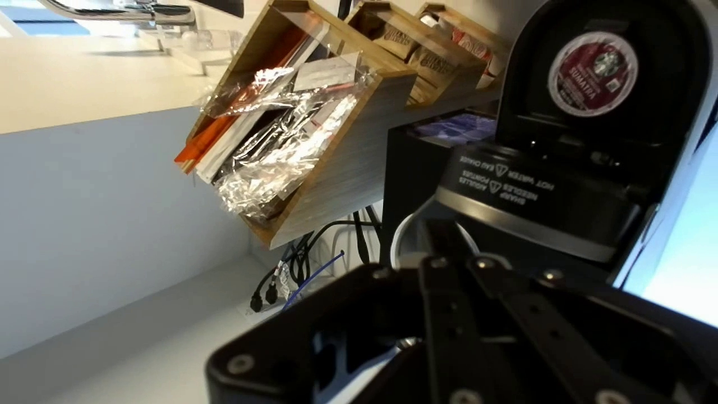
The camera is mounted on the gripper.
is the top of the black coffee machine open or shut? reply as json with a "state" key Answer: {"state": "open"}
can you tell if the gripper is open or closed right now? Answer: hard to tell from this view
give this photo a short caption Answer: robot gripper at a pod coffee maker
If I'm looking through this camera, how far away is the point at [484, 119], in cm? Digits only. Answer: 40
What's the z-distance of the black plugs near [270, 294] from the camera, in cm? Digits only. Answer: 96
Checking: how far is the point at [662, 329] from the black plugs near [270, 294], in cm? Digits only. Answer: 92
